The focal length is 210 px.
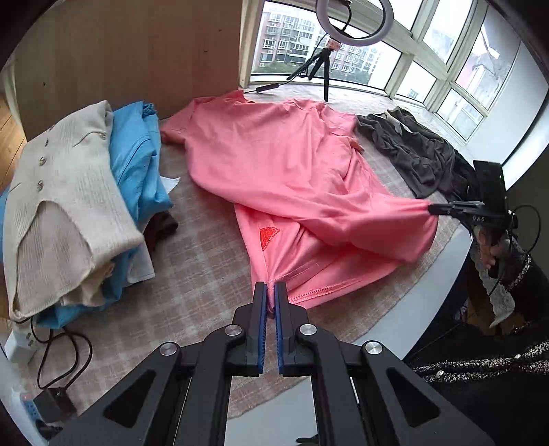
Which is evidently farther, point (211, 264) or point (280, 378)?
point (211, 264)

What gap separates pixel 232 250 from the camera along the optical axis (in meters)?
0.272

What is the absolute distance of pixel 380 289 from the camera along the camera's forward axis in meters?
0.284

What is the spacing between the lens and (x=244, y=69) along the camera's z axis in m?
0.487

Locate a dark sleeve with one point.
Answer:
[524,293]

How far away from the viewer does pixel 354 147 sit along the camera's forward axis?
17.31 inches

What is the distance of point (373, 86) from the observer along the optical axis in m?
0.832

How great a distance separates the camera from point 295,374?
0.208ft

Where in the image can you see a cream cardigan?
[58, 191]

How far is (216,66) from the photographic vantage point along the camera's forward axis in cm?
36.4

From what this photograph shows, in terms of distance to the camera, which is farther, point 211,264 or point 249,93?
point 249,93

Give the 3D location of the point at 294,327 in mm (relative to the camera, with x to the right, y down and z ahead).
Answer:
(10, 39, 79)

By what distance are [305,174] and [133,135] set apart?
271mm

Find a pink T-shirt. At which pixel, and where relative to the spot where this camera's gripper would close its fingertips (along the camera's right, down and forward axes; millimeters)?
(274, 164), offset (6, -151, 223)

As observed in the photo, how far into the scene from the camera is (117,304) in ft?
0.666

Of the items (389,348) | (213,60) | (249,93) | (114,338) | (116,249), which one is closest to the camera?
(116,249)

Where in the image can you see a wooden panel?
(137,51)

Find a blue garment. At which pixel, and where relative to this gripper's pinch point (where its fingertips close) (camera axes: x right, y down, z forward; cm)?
(137, 154), offset (-14.8, -12.0, 5.7)

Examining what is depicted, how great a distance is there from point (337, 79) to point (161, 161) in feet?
2.750

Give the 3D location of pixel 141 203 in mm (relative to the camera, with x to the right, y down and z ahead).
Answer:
(-133, -30, 186)

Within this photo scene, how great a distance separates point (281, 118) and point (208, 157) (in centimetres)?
22.9

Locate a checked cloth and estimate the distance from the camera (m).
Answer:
(191,257), 0.255 m

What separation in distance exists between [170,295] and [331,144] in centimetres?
41.6
